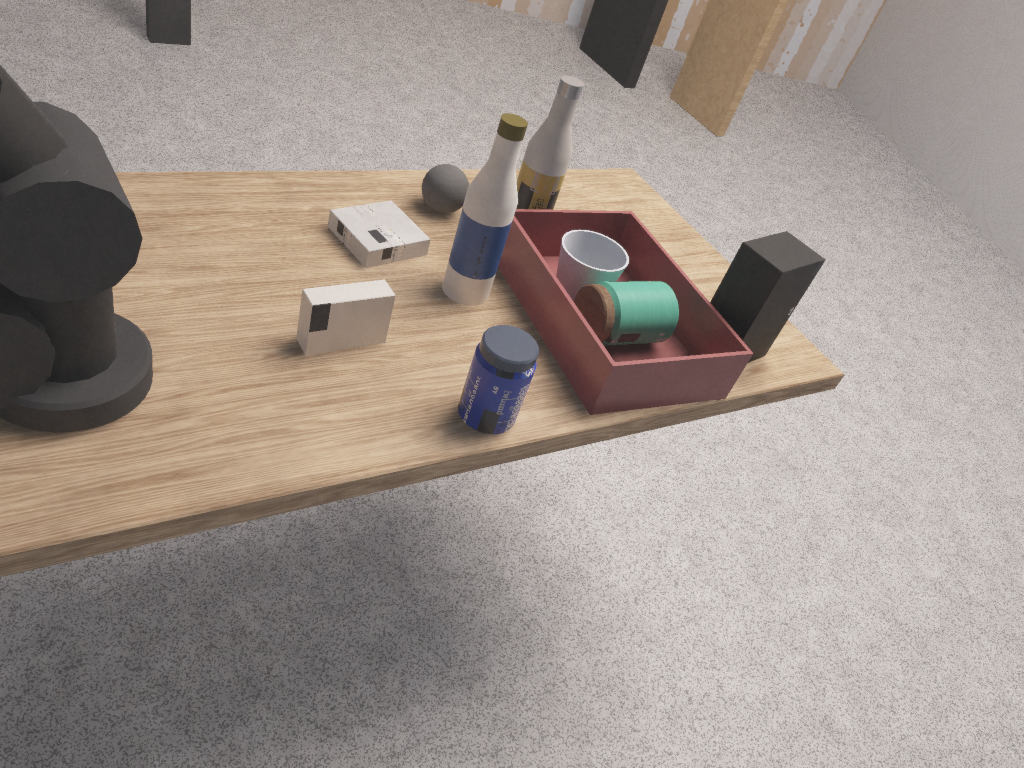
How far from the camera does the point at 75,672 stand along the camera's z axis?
4.023 feet

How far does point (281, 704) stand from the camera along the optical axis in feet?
4.18

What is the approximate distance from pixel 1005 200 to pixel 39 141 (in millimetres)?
3967

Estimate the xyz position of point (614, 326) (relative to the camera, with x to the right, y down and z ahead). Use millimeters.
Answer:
(121, -68, 945)

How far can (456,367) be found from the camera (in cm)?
89.8

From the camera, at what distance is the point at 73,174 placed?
564 millimetres

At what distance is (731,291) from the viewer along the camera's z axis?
0.99 m

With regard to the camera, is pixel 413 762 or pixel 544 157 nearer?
pixel 544 157

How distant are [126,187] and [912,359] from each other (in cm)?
243.4

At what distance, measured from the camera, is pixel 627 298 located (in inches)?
37.32

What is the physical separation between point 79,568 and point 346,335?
0.82m

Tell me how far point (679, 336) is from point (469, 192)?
13.41 inches

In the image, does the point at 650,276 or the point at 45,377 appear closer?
the point at 45,377

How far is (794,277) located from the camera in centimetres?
95.8

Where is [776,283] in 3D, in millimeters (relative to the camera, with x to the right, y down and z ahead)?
(309, -117, 936)

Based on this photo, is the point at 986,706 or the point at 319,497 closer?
the point at 319,497

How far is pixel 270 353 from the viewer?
0.83m
